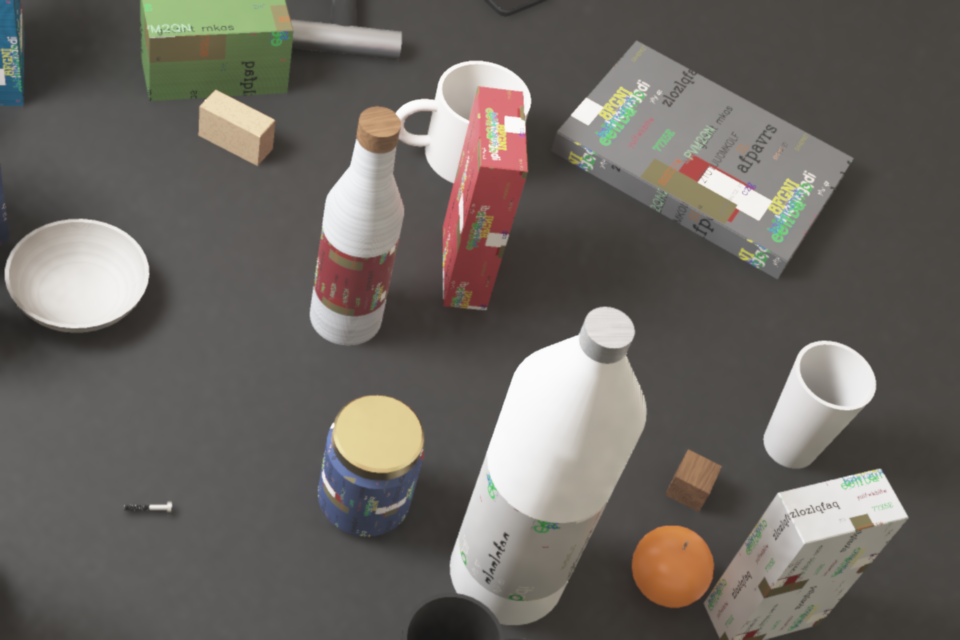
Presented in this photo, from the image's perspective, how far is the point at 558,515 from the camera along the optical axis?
940 millimetres

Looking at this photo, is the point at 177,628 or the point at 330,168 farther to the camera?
the point at 330,168

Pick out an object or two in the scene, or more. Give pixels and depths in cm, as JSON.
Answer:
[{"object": "box", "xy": [804, 556], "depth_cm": 97.6}]

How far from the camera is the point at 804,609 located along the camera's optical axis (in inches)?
42.20

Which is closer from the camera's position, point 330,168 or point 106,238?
point 106,238

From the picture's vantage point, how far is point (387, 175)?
41.75 inches

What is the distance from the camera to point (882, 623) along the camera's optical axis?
3.698 feet

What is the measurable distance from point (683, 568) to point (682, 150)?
1.509ft

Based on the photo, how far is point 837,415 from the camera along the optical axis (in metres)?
1.122

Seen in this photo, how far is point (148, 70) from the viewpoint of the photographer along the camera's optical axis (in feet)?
4.251

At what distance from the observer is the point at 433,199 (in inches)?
51.53

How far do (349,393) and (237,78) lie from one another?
0.341 meters

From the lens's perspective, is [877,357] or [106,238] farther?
[877,357]

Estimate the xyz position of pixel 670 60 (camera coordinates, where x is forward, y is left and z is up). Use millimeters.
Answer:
(1442, -189, 258)

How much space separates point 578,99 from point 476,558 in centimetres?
56.2

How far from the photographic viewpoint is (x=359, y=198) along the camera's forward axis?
106.9cm

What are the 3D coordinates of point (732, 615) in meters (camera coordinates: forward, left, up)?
(1.068, -0.186, -0.217)

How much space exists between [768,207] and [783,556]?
449 millimetres
